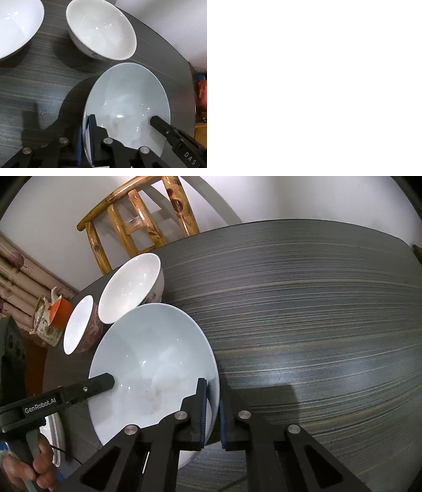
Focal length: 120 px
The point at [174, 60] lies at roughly 392 mm from the camera.
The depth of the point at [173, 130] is 142 mm.
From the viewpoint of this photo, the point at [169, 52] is 378 mm away.
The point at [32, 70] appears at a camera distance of 132 mm.
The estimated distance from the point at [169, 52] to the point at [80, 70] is 361 mm.
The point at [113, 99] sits 167 mm from the camera.
